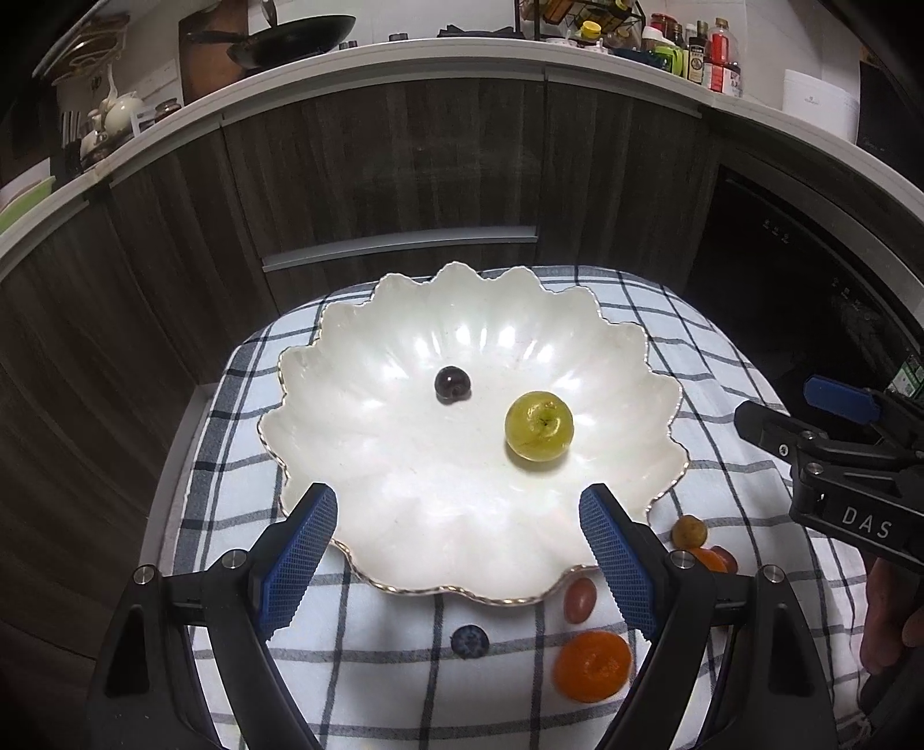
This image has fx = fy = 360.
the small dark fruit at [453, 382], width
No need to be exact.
0.03 metres.
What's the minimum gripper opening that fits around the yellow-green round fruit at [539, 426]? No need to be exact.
0.05 metres.
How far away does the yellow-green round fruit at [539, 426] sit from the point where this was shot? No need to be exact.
0.23 metres.
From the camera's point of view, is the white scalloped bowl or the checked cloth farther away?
The white scalloped bowl.
